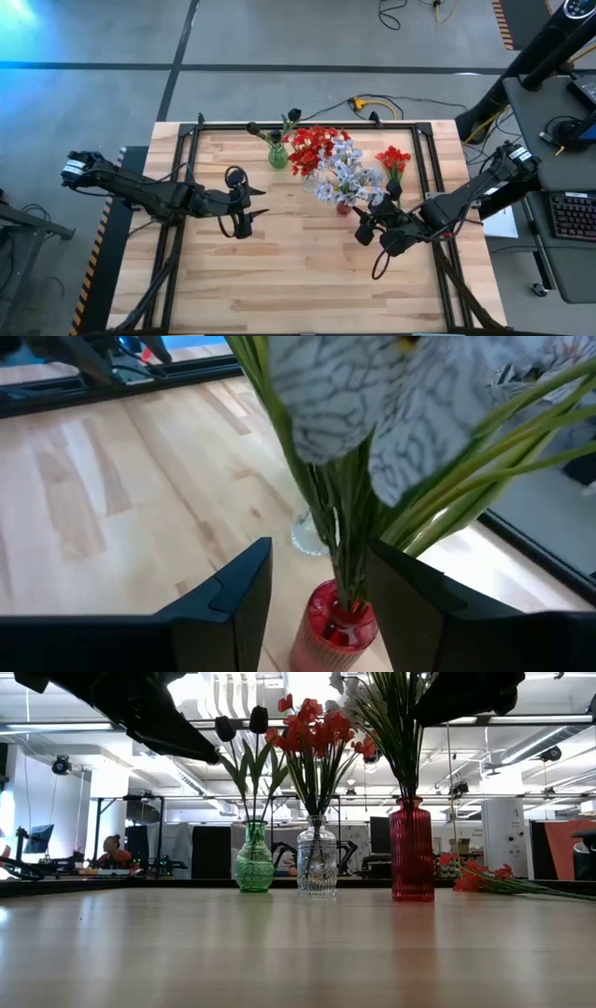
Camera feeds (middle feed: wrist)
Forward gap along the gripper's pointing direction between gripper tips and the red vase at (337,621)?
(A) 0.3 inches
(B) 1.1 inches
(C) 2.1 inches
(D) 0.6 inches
C
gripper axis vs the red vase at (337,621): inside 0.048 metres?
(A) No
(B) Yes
A
